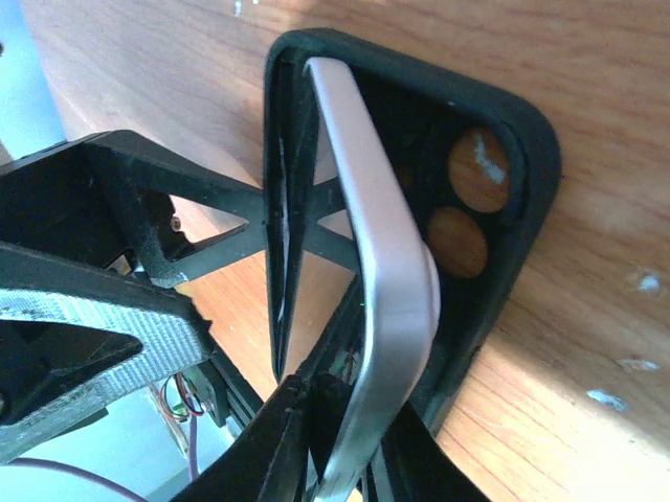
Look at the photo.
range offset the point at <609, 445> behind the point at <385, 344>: 30 mm
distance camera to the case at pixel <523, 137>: 63 mm
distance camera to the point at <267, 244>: 144 mm
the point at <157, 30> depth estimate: 166 mm
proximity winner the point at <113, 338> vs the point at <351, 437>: the point at <351, 437>
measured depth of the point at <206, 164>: 180 mm
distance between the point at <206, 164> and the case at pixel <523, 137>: 146 mm
